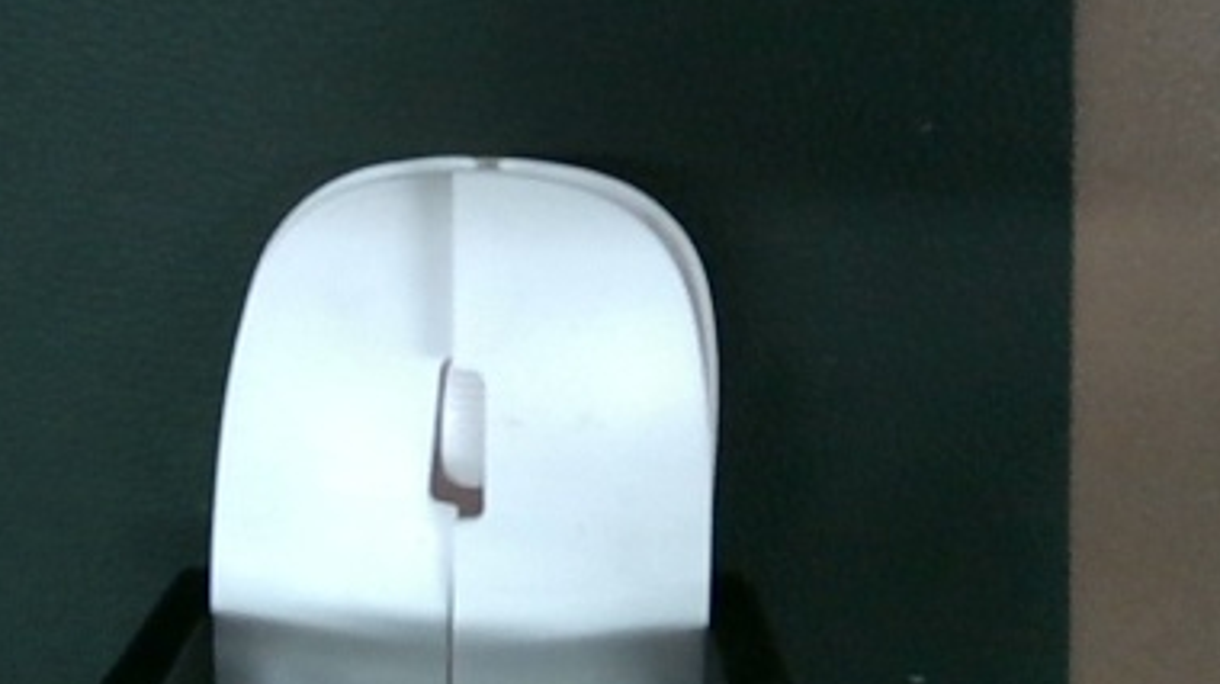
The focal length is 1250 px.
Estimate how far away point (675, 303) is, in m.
0.132
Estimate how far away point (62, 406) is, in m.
0.168
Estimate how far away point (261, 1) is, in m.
0.158
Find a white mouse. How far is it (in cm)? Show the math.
Pixel: (470, 409)
Opposite edges: (213, 560), (707, 560)
Size in pixels = 707 - 213 = 494 px
Physical size ≈ 5.3 cm
Distance from the camera = focal length × physical size / size in pixels = 1250 × 5.3 / 494 = 13.4 cm
